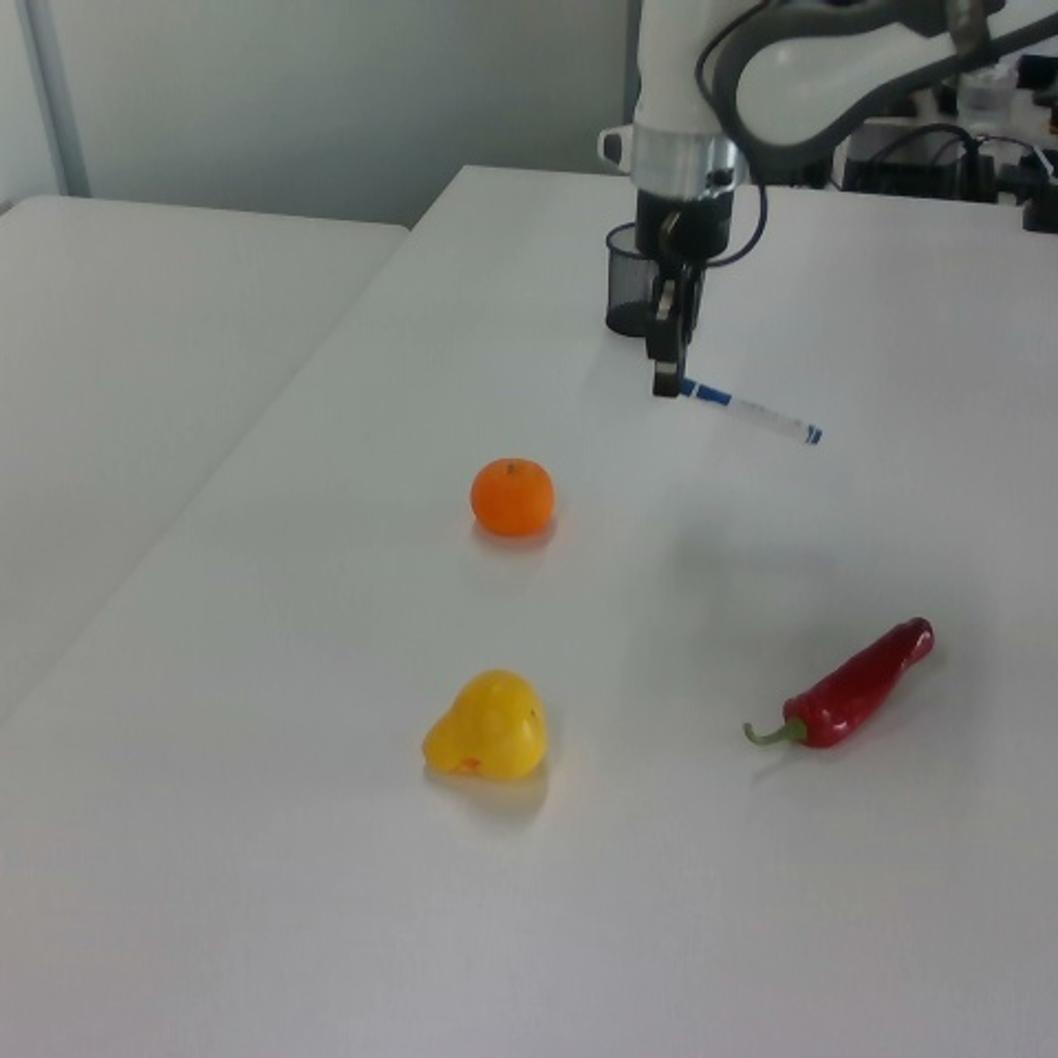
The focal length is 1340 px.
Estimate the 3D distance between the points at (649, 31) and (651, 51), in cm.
1.4
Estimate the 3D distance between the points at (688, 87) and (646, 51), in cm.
4.1
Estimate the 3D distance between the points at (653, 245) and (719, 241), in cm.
5.1
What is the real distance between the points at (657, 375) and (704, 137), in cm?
21.0
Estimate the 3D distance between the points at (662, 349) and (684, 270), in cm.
7.0
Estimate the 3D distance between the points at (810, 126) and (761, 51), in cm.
5.8
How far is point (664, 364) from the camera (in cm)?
112.4
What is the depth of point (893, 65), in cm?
84.9
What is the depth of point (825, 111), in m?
0.870
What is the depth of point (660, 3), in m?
0.963
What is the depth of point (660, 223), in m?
1.047
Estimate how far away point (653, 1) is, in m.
0.968
